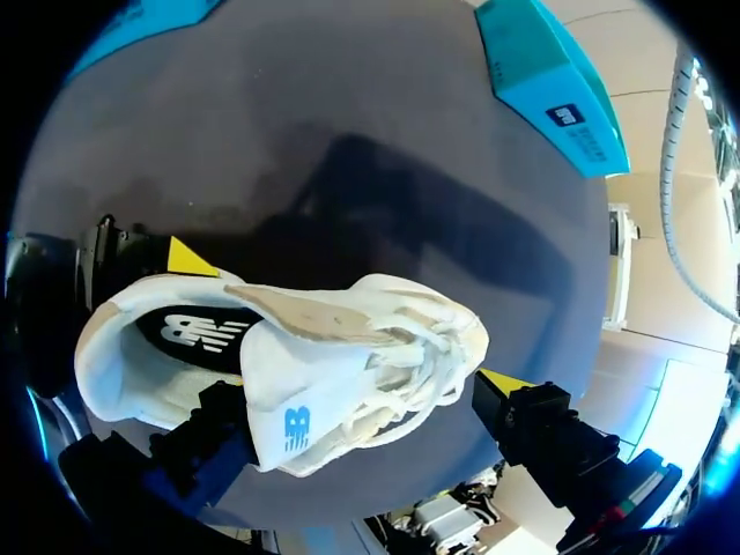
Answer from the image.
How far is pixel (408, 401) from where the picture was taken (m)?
That's 0.134 meters.
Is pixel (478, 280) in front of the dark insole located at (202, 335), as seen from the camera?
No.
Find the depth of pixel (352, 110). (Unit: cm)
Around 17.7 centimeters.
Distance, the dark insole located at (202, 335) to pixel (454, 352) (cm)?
About 15.6 centimeters apart.
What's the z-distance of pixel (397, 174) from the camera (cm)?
I'd estimate 20.3 centimeters.
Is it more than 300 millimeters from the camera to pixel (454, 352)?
No.
